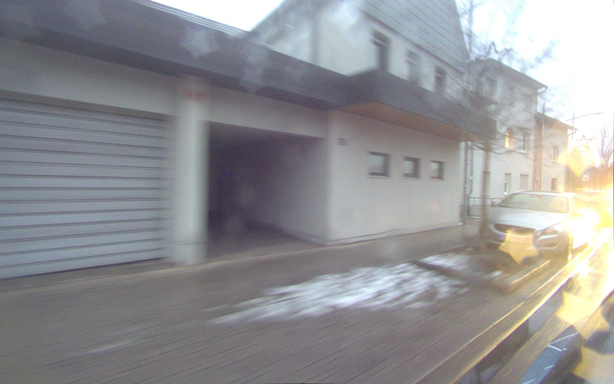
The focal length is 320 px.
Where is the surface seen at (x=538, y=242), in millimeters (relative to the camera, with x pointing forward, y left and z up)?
(6818, -5059, -1107)

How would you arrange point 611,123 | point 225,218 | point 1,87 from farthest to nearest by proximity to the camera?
point 611,123, point 225,218, point 1,87

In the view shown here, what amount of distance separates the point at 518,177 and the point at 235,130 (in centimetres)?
1969

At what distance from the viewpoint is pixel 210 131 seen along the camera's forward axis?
847 centimetres

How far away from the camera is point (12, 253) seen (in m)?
4.27

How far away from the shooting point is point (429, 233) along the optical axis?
965 cm

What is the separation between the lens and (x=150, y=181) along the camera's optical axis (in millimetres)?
5335

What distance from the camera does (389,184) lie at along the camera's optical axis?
880 centimetres

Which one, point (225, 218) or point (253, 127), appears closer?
point (253, 127)

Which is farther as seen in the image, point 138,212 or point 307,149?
point 307,149

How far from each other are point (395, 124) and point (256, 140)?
433cm

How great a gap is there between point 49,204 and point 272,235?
4.76 meters

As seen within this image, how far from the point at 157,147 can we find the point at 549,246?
803cm

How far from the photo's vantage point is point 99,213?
488cm

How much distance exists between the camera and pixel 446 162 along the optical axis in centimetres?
1118

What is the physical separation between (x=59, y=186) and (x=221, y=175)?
28.3 feet

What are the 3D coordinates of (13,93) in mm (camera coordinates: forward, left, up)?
(4140, 3772, 1188)

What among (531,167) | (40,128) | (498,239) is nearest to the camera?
(40,128)

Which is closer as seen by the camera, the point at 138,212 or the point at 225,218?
the point at 138,212

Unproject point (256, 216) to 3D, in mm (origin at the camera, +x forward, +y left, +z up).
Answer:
(10353, 1495, -875)

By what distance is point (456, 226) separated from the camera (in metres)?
11.4

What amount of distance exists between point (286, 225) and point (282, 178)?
1324mm

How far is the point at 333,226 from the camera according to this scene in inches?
289
